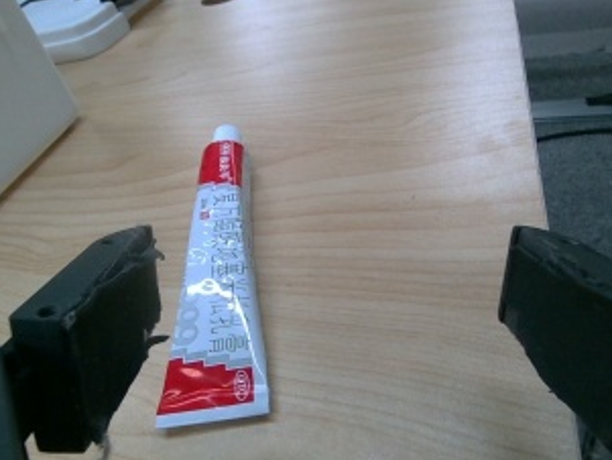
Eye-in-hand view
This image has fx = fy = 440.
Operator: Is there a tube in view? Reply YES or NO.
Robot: YES
